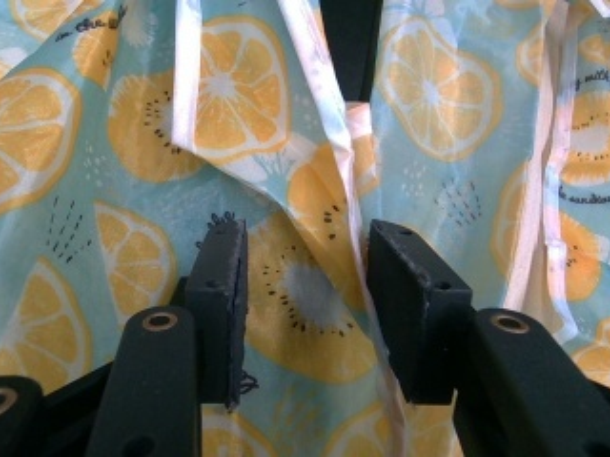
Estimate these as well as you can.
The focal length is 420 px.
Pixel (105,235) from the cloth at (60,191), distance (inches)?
about 0.7 in
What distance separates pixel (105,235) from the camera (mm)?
about 119 mm
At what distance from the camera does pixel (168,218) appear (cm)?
about 12.1 cm
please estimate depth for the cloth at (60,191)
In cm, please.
about 11.6 cm
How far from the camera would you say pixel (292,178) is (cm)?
about 10.6 cm
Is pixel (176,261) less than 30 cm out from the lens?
yes
